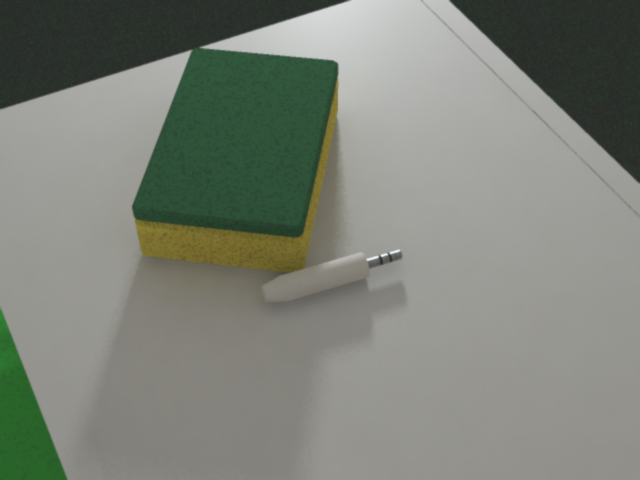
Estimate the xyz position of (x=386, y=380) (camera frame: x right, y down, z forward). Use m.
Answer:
(0.022, 0.046, 0.323)

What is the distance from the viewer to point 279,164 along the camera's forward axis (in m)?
0.35

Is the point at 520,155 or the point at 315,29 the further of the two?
the point at 315,29

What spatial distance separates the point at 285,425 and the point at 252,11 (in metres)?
2.46

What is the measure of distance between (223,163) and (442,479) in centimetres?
13.4

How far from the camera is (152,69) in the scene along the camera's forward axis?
0.43 m

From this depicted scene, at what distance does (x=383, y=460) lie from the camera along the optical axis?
30.4 cm

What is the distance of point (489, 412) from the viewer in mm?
315

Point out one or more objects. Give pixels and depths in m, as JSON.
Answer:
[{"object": "sponge", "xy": [240, 161], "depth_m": 0.354}]

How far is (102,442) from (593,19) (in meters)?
2.55

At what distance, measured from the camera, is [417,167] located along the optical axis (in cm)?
38.9

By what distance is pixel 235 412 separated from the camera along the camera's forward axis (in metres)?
0.32

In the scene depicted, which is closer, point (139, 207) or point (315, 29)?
point (139, 207)

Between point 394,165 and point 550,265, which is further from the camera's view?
point 394,165

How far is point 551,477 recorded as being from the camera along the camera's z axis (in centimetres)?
30.0

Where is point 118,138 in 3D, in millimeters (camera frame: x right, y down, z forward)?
(-81, -41, 401)

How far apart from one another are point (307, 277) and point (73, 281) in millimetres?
84

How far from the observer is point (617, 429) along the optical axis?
31.1cm
